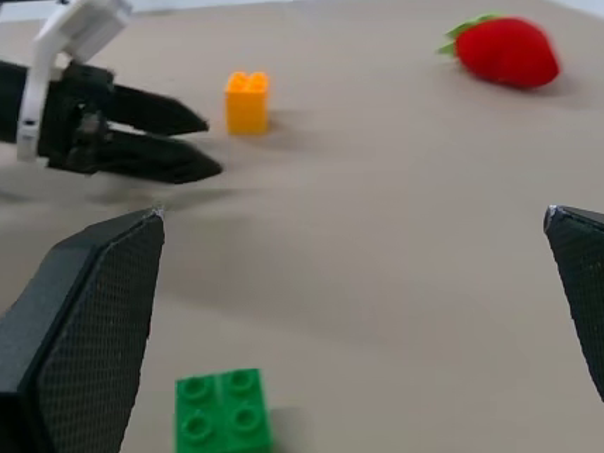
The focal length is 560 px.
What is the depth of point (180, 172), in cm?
34.9
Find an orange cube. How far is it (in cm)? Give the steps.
Position in the image: (248, 89)
Edges: (247, 73), (247, 134)
Span in pixels = 134 - 73 = 61 px
Actual span ≈ 4.6 cm
Distance = focal length * actual span / span in pixels = 560 * 4.6 / 61 = 42.2 cm
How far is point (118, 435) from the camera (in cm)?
7.6
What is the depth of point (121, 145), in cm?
32.6
